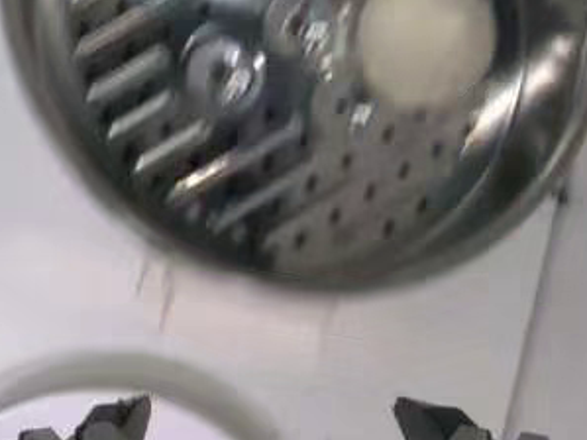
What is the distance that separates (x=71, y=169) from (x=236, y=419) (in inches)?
11.39

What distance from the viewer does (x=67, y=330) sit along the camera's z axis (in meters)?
0.47

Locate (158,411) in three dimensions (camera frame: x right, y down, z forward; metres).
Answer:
(-0.102, 0.144, 0.469)

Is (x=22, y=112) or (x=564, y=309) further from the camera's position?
(x=564, y=309)

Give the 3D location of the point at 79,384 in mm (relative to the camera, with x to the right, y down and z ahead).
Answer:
(-164, 125, 473)

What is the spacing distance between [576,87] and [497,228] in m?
0.08

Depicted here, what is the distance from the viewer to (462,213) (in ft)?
1.21

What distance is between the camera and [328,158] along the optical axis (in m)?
0.37

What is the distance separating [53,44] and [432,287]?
350 mm

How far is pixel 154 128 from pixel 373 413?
0.31 metres

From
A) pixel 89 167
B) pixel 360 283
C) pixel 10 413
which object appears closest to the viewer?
pixel 89 167

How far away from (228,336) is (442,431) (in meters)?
0.33

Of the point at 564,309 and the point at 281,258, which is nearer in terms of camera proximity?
the point at 281,258

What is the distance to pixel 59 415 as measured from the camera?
44.9 cm

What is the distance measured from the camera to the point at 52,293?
1.550ft

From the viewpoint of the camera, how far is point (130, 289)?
1.593ft

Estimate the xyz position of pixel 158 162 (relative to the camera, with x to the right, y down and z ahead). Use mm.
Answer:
(-75, -31, 350)

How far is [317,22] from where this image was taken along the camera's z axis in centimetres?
37.2

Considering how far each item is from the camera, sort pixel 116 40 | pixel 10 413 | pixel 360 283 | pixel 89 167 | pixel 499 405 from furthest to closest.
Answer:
pixel 499 405 > pixel 10 413 > pixel 116 40 > pixel 360 283 > pixel 89 167

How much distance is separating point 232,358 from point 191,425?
2.38 inches

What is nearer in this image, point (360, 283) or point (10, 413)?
point (360, 283)

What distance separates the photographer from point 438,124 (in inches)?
15.17

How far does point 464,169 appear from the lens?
15.23 inches
